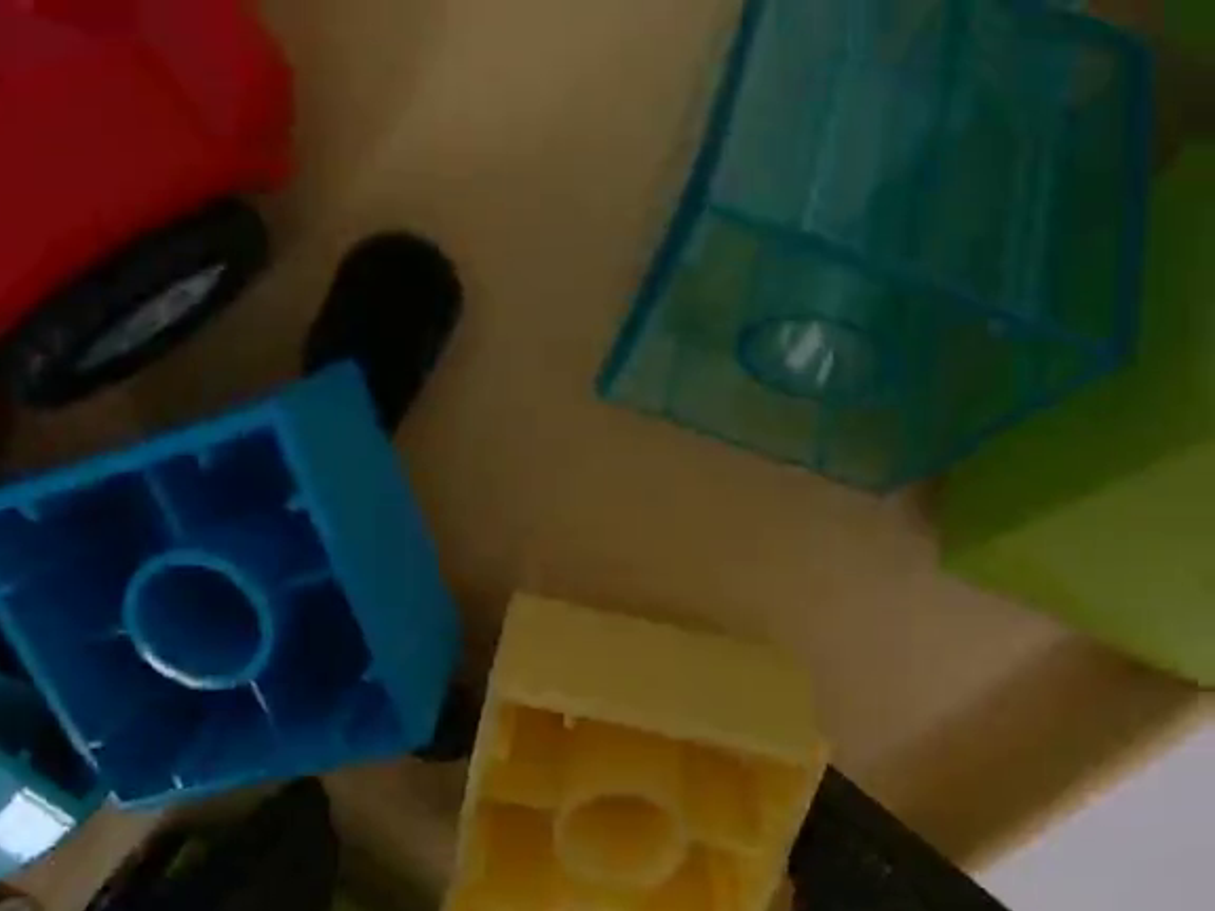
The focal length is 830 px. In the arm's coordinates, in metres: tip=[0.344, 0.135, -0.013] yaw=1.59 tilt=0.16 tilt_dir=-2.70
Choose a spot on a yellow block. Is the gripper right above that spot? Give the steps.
Yellow block: at (593, 846)
Spot straight below the gripper: (562, 813)
Offset right in the image: about 0.004 m
Offset up in the image: about 0.007 m (measured parallel to the ground, though from here the point appears below the landing spot)
Image right, in the arm's axes = (cos(yaw), sin(yaw)) = (cos(1.59), sin(1.59)) = (-0.019, 1.000)
Image up, in the arm's axes = (-sin(yaw), cos(yaw)) = (-1.000, -0.019)
Move = offset right * image right + offset up * image up = 0.004 * (-0.019, 1.000) + 0.007 * (-1.000, -0.019) = (-0.007, 0.004) m
Goal = tip + move = (0.344, 0.135) + (-0.007, 0.004) = (0.337, 0.139) m
Length of the move = sqrt((-0.007)^2 + 0.004^2) = 0.008 m
Lined up (within 0.02 m)? 0.008 < 0.02, so yes
